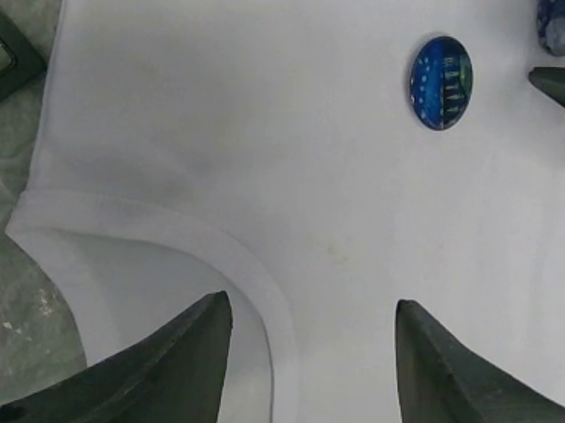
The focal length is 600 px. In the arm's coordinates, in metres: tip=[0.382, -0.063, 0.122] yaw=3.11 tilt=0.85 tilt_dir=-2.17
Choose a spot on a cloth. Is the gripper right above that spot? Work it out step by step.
Cloth: at (233, 143)
Spot straight below the gripper: (182, 235)
Error right in the image ≈ 0.023 m
Error up in the image ≈ 0.037 m
Image right, in the arm's axes = (cos(yaw), sin(yaw)) = (cos(3.11), sin(3.11)) = (-1.000, 0.032)
Image up, in the arm's axes = (-sin(yaw), cos(yaw)) = (-0.032, -1.000)
Move = error right · image right + error up · image up = 0.023 · (-1.000, 0.032) + 0.037 · (-0.032, -1.000) = (-0.024, -0.036) m
Goal = tip + move = (0.382, -0.063) + (-0.024, -0.036) = (0.358, -0.099) m
Distance to move = √((-0.024)² + (-0.036)²) = 0.043 m
Lined up (within 0.02 m)? 0.043 ≥ 0.02, so no
